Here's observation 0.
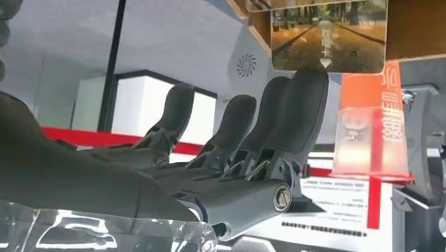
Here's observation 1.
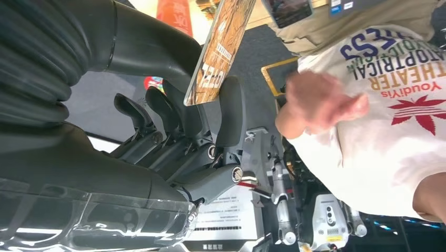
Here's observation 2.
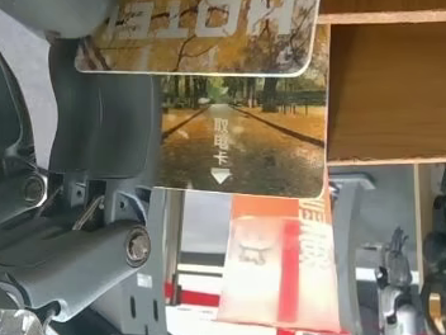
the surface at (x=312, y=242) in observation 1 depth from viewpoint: 62.7 inches
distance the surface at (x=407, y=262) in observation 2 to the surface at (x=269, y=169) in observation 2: 77.4 inches
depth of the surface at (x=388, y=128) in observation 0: 15.4 inches
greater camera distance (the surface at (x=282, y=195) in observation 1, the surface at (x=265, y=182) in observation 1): the surface at (x=265, y=182) in observation 1
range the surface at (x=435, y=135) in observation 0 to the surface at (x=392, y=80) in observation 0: 124.9 inches
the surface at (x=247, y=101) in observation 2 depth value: 5.6 inches
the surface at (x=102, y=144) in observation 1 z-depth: 126.2 inches
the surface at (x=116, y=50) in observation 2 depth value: 4.6 inches
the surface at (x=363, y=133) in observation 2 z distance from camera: 5.8 inches
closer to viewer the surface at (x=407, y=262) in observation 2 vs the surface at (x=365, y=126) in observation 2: the surface at (x=365, y=126) in observation 2
